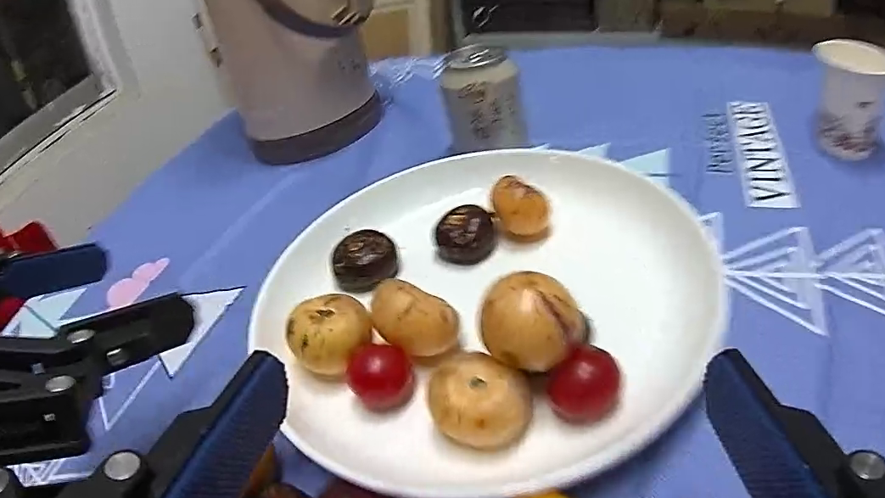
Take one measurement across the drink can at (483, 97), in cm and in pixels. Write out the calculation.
Real span ~ 6.0 cm
Endpoints: (445, 103), (520, 92)
Span in pixels = sqrt((520 - 445)**2 + (103 - 92)**2) = 76 px
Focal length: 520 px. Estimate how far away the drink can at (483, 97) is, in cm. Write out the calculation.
Distance = focal length * real span / span in pixels = 520 * 6.0 / 76 = 41.1 cm
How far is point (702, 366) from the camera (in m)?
0.203
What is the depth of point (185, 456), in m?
0.070
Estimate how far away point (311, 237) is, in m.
0.332
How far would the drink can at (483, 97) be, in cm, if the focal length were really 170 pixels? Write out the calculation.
Distance = focal length * real span / span in pixels = 170 * 6.0 / 76 = 13.4 cm
